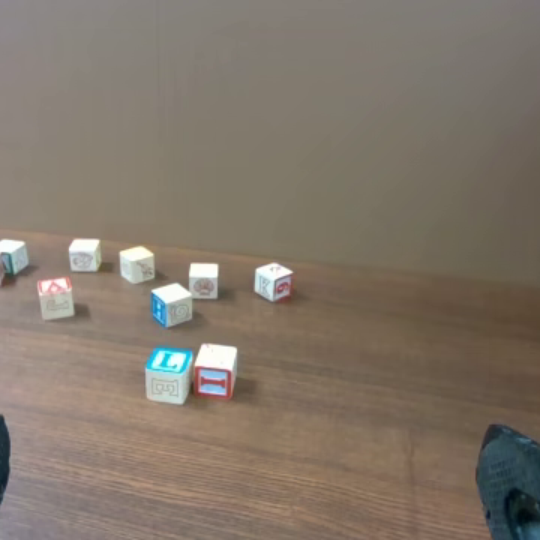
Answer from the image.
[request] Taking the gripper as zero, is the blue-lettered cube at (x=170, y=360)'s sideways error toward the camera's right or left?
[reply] left
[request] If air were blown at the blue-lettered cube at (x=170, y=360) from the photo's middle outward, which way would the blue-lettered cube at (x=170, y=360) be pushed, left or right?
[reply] left
